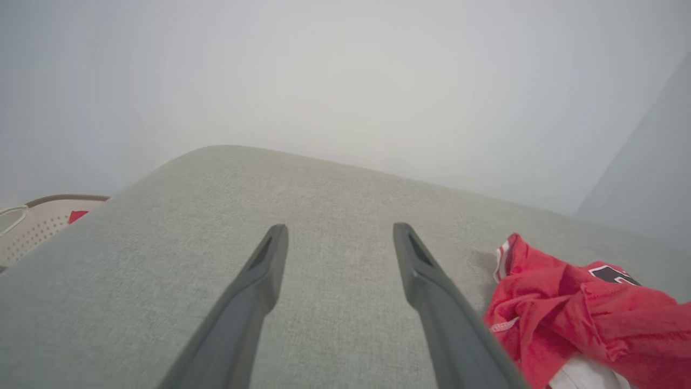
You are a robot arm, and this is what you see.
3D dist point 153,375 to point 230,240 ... 13 cm.
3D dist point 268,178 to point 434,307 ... 37 cm.
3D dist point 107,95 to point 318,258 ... 80 cm.
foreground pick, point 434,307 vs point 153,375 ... Point 434,307.
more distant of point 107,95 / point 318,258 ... Point 107,95.
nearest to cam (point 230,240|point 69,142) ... Point 230,240.
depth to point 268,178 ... 41 cm.
